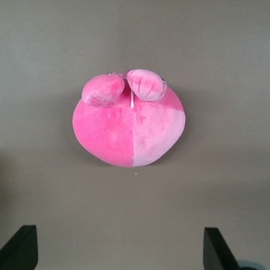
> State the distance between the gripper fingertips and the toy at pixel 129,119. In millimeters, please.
Roughly 255 mm
